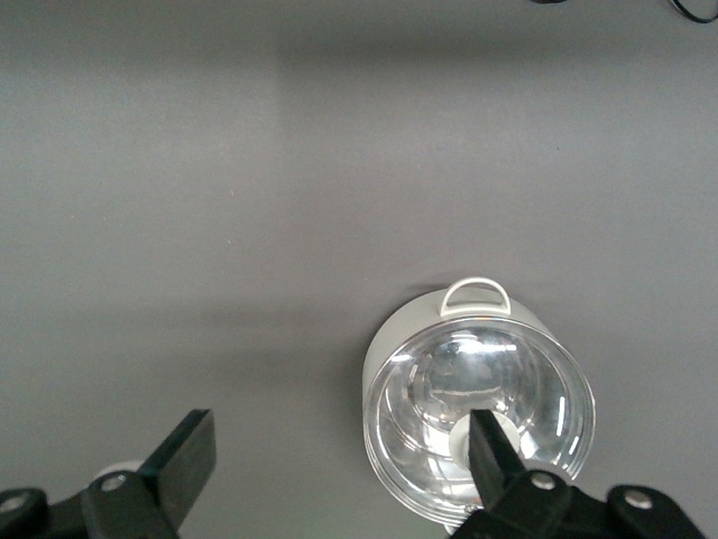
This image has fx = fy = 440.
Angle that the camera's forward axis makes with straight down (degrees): 10°
